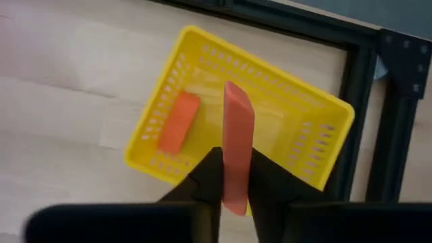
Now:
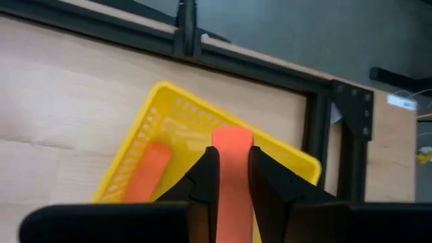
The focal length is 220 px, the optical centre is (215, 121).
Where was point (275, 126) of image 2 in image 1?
[309, 81]
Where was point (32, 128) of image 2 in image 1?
[80, 78]
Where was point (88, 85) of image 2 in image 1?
[125, 38]
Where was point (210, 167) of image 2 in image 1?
on the gripper
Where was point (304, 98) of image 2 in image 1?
[344, 51]
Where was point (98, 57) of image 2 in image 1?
[133, 11]
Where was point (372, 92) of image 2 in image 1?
[431, 43]
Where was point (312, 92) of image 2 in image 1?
[354, 43]
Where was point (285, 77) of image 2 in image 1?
[323, 28]
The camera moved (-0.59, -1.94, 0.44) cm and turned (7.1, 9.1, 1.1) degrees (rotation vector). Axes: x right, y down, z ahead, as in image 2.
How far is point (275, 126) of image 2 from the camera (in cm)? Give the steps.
In image 1: (309, 81)
Lens distortion: small
With the camera's turn undone = (309, 81) rotated by (-7.1, -9.1, -1.1) degrees = (268, 109)
Disparity in y = 109 - 126 = -17 px
Pixels from centre = 109 - 121 = -12 px
Depth = (focal length * move down - pixels from centre * move ahead) / disparity = (220 * (-1.94) - (-12) * 0.44) / (-17) = (-426.8 - (-5.28)) / (-17) = -421.52 / (-17) = 24.8 cm
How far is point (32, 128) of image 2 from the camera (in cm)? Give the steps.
In image 1: (80, 78)
Lens distortion: small
With the camera's turn undone = (80, 78) rotated by (-7.1, -9.1, -1.1) degrees = (29, 106)
Disparity in y = 106 - 128 = -22 px
Pixels from centre = 106 - 121 = -15 px
Depth = (focal length * move down - pixels from centre * move ahead) / disparity = (220 * (-1.94) - (-15) * 0.44) / (-22) = (-426.8 - (-6.6)) / (-22) = -420.2 / (-22) = 19.1 cm
